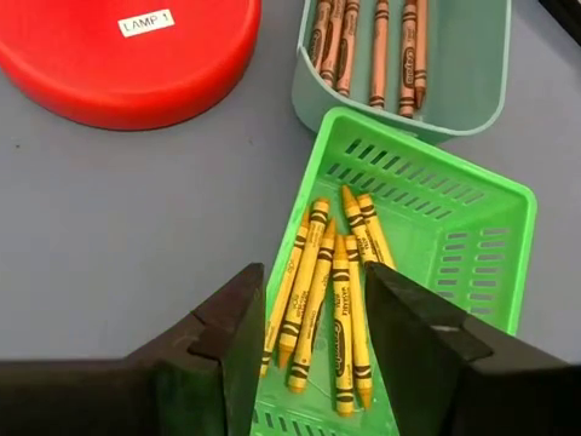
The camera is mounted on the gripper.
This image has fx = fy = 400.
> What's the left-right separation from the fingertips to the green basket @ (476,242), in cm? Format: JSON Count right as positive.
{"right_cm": 9}
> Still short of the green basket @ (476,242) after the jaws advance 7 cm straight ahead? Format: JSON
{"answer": true}
